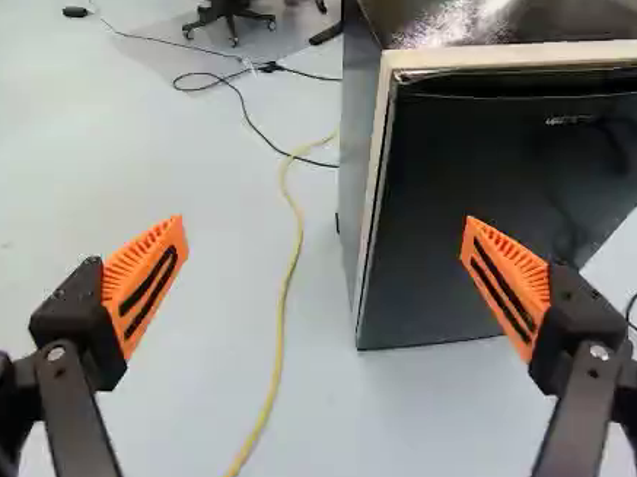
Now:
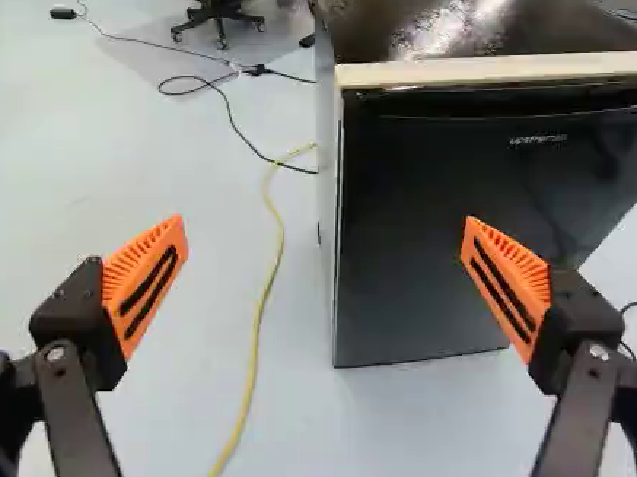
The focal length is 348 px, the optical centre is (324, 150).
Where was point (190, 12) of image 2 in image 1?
[200, 10]
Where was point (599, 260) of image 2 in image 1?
[611, 249]
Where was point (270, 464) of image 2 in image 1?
[297, 440]
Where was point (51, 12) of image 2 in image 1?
[64, 10]
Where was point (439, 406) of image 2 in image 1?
[458, 386]
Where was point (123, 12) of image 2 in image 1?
[133, 11]
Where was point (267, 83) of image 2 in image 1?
[279, 80]
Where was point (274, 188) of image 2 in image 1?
[291, 182]
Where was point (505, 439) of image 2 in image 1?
[522, 418]
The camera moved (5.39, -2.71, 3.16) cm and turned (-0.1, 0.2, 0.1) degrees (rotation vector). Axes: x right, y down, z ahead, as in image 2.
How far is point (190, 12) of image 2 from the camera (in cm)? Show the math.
Same point in image 1: (200, 10)
Lens distortion: small
Without the rotation = (200, 10) rotated by (0.1, -0.2, -0.1) degrees = (198, 9)
Shift in x = 198 - 190 = 8 px, too small to triangulate
Estimated depth ≈ 254.3 cm
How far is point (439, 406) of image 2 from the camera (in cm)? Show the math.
Same point in image 1: (458, 386)
Lens distortion: small
Without the rotation = (458, 386) rotated by (0.1, -0.2, -0.1) degrees = (457, 385)
Shift in y = 385 - 406 = -21 px
Pixels from centre = 385 - 150 = 235 px
Depth = (focal length * move down - pixels from centre * move ahead) / shift = (348 * (-2.71) - 235 * 3.16) / (-21) = (-943.08 - 742.6) / (-21) = -1685.68 / (-21) = 80.3 cm
